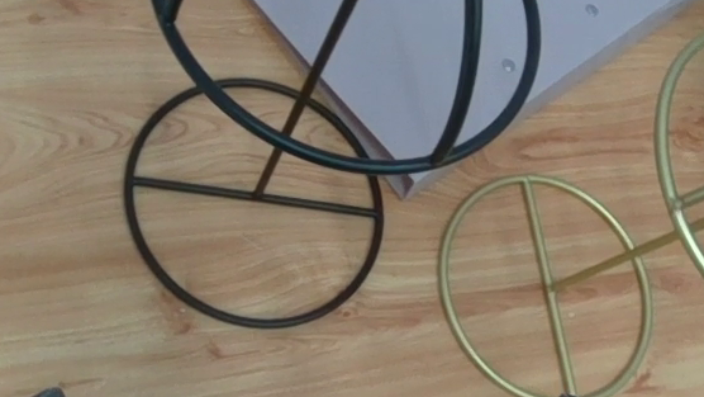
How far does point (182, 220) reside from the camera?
0.43 metres

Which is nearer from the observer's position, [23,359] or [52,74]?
[23,359]

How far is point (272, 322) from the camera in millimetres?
425

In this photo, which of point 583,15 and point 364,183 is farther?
point 583,15

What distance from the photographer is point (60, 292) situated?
395 mm

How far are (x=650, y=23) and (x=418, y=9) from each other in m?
0.18

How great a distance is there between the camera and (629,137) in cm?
56.7

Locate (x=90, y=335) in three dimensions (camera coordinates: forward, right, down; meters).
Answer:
(0.393, -0.129, 0.067)

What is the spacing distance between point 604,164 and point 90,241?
33.0 centimetres

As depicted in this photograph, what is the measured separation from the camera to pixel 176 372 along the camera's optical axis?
15.76 inches

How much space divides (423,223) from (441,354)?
0.255ft

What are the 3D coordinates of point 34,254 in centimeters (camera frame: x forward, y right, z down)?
(39.9, -15.7, 2.8)

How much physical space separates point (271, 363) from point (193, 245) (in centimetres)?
7.4

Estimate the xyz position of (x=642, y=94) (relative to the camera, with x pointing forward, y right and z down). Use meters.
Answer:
(0.587, 0.198, -0.069)

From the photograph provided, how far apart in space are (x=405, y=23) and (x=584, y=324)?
8.31 inches

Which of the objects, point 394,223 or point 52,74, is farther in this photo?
point 394,223

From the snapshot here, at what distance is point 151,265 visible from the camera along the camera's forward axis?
16.31 inches

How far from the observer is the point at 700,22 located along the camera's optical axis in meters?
0.64

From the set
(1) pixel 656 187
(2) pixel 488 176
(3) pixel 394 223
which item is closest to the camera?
(3) pixel 394 223

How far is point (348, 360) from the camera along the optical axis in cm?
43.5

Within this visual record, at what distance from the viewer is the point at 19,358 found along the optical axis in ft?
1.24

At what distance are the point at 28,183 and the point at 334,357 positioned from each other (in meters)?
0.18

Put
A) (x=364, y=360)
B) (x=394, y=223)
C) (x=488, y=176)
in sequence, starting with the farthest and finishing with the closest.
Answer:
1. (x=488, y=176)
2. (x=394, y=223)
3. (x=364, y=360)
